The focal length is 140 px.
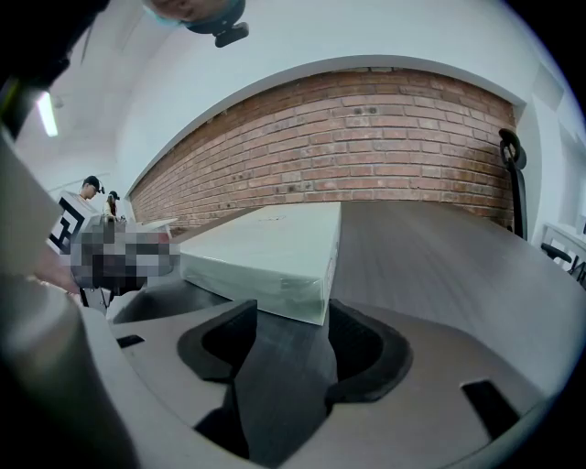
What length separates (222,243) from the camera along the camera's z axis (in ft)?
0.491

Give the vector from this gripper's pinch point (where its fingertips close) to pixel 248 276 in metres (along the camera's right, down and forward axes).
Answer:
(-0.030, -0.013, 0.007)

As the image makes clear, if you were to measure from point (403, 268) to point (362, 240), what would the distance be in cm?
11.0

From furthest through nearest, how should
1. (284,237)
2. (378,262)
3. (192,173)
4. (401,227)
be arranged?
1. (192,173)
2. (401,227)
3. (378,262)
4. (284,237)

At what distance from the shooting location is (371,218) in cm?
39.0

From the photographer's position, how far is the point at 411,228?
28.1 centimetres

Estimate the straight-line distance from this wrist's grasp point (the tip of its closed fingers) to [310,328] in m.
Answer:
0.048

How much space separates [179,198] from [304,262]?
5.361ft

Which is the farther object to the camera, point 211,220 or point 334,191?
point 211,220

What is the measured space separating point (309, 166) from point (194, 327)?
0.750m

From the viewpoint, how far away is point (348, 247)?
25.1cm

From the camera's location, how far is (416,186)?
51.9cm

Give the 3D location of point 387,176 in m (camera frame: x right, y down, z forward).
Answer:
(0.464, -0.261, 0.560)

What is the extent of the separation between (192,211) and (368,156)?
1452 millimetres

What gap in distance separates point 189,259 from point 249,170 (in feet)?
2.606

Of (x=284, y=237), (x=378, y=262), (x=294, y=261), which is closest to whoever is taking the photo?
(x=294, y=261)

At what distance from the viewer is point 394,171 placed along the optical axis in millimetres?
541

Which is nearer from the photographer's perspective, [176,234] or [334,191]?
[334,191]

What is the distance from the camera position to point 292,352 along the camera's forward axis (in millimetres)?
94

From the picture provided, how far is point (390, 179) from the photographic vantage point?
0.561 metres

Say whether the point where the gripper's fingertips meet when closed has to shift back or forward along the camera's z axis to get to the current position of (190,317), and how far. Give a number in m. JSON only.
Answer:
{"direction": "back", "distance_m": 0.054}

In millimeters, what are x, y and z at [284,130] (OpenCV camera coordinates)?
(-37, -541, 651)

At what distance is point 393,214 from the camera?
1.289 ft

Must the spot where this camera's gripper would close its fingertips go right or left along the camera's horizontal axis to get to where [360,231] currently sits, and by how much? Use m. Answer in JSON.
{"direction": "right", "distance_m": 0.174}

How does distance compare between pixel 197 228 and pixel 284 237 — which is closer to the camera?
pixel 284 237

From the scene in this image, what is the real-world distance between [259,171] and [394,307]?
856 mm

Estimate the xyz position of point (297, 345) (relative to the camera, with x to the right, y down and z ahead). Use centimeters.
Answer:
(0.5, 10.0, 9.9)
